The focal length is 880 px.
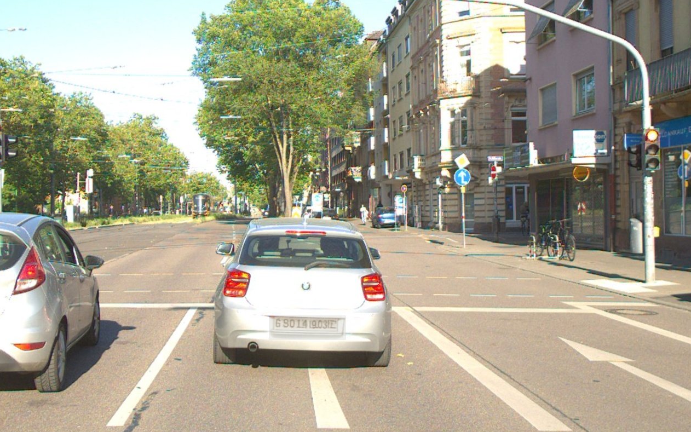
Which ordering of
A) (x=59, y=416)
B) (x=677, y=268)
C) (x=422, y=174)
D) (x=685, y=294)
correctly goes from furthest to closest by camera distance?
(x=422, y=174), (x=677, y=268), (x=685, y=294), (x=59, y=416)

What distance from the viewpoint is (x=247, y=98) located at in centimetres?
6517

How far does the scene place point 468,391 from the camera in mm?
7769

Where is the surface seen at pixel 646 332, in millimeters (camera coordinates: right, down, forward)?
(3922, 1447, 11782)

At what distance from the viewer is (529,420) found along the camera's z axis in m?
6.86

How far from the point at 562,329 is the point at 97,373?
253 inches

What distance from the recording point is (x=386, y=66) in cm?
7874

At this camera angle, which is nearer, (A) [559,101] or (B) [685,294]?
(B) [685,294]

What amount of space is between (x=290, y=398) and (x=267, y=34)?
194ft

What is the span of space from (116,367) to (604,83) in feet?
82.1

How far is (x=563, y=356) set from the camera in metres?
9.76

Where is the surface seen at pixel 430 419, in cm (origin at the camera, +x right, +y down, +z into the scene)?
(63, 145, 667)

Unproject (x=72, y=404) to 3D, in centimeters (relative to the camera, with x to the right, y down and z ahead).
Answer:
(-213, 141, 680)

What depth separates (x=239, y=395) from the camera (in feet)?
24.2

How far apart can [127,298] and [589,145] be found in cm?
1924

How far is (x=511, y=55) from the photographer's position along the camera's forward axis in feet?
175

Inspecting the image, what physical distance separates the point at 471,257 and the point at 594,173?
585 cm

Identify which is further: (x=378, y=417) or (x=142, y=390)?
(x=142, y=390)

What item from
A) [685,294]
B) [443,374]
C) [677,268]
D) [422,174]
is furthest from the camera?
[422,174]

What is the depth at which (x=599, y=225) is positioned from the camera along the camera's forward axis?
3096 cm

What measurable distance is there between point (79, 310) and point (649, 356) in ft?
19.8

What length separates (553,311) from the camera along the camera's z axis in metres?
13.9

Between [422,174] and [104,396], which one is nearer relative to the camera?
[104,396]
